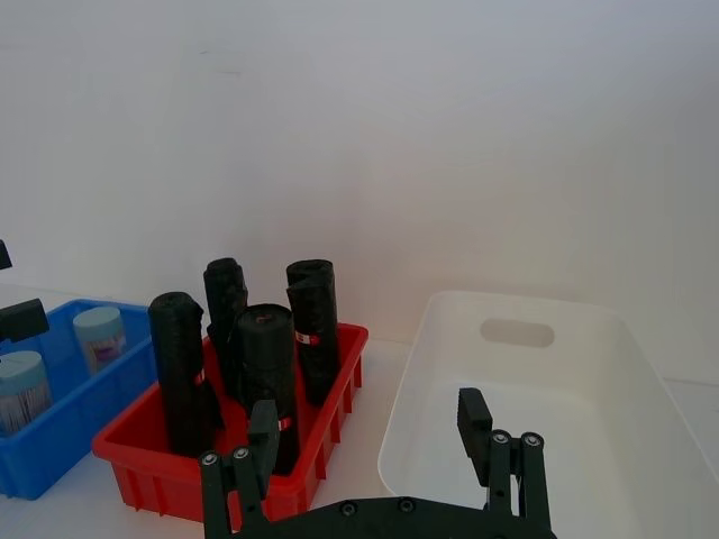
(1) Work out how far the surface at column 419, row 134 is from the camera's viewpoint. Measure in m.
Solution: 0.508 m
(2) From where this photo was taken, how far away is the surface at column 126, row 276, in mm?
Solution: 714 mm
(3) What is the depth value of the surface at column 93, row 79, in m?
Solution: 0.594 m
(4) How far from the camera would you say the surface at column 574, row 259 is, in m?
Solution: 0.511 m
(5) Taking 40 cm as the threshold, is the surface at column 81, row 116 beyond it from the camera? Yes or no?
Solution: yes
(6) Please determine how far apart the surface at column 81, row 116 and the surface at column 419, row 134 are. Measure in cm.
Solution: 48.0 cm
